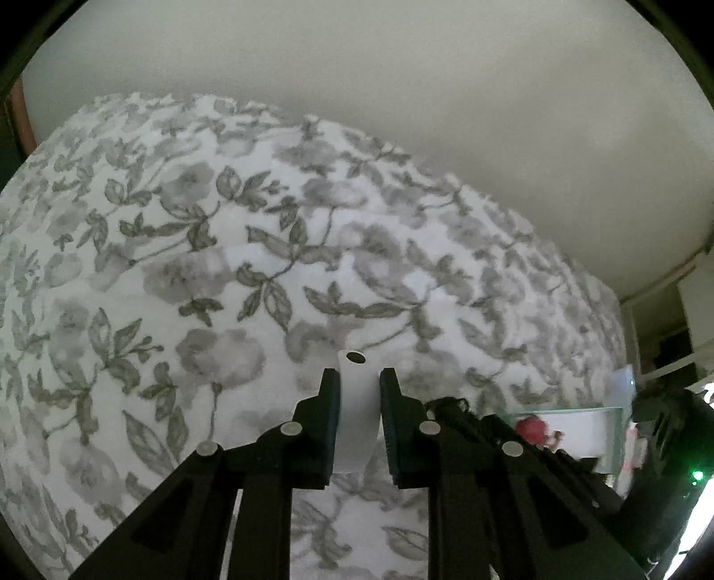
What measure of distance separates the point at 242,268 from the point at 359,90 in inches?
11.77

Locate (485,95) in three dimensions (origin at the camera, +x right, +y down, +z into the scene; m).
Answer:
(0.175, -0.284, 0.256)

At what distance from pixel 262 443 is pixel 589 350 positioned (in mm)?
436

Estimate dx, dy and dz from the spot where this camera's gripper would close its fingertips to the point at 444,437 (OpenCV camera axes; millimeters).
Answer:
(27, 5, -56)

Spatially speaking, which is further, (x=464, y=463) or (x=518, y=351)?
(x=518, y=351)

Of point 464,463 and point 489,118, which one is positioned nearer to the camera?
point 464,463

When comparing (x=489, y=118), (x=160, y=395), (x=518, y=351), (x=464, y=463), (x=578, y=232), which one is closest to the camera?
(x=464, y=463)

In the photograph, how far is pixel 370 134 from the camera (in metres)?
0.336

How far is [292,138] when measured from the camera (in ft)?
0.927

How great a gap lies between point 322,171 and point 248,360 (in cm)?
21.0

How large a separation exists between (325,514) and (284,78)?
0.503m

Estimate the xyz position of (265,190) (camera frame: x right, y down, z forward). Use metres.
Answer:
(-0.089, -0.114, 0.241)

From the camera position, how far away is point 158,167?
0.220m

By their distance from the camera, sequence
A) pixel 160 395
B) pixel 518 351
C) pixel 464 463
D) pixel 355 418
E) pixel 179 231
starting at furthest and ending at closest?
pixel 518 351 > pixel 179 231 > pixel 160 395 > pixel 355 418 > pixel 464 463

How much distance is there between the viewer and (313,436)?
79 millimetres

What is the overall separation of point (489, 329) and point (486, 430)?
0.116 metres

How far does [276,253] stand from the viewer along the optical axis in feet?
0.715

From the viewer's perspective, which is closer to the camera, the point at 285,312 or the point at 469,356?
the point at 285,312

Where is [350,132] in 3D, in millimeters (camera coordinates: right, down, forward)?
(-7, -232, 314)

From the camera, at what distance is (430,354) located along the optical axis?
0.221m

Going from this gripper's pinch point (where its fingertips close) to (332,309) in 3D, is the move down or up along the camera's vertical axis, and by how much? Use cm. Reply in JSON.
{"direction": "up", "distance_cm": 3.3}

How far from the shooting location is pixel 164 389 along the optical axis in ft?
0.507

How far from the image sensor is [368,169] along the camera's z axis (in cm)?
29.1

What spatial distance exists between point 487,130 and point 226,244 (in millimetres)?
369

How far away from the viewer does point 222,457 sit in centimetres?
6.5

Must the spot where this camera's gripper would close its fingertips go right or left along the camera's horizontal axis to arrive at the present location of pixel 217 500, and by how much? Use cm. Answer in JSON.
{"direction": "left", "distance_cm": 3.7}

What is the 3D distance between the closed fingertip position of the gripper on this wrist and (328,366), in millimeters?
69
